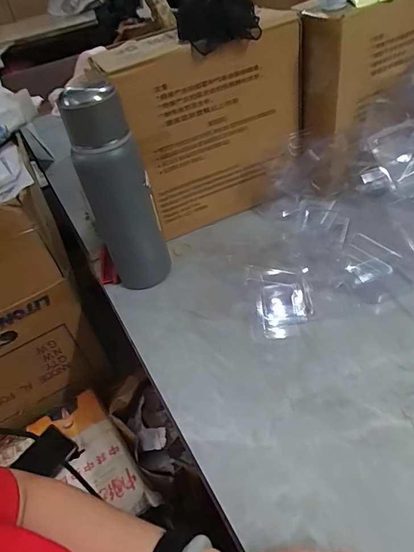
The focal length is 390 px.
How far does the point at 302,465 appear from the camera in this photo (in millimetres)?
375

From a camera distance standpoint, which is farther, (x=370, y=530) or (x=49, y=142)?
(x=49, y=142)

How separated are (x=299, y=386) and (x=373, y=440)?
0.09 m

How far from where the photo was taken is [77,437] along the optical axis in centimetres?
72.3

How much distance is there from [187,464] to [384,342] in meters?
0.45

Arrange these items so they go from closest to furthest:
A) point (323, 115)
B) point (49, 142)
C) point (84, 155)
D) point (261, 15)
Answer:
1. point (84, 155)
2. point (261, 15)
3. point (323, 115)
4. point (49, 142)

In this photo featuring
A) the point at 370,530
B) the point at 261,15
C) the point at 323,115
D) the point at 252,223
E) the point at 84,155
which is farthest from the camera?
the point at 252,223

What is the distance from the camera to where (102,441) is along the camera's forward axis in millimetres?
710

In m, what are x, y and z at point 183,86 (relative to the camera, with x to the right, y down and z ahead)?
(-0.032, -0.255, 0.526)

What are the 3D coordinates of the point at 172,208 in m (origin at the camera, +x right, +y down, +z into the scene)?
(-0.057, -0.110, 0.639)

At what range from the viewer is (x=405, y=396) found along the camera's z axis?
41.1cm

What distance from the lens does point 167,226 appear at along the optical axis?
2.135 feet

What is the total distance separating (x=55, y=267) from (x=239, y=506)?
44.3 cm

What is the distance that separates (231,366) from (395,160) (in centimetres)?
39.4

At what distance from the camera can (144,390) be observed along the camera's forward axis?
2.620ft

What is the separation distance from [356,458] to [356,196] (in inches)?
16.24

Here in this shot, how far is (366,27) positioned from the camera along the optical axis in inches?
20.92

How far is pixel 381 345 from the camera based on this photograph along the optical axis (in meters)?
0.46

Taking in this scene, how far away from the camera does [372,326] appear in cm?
48.5

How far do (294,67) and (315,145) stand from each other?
4.61 inches

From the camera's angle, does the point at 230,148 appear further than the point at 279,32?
Yes

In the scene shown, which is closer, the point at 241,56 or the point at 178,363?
the point at 178,363

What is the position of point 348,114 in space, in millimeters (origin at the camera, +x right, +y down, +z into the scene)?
(218, -248, 601)
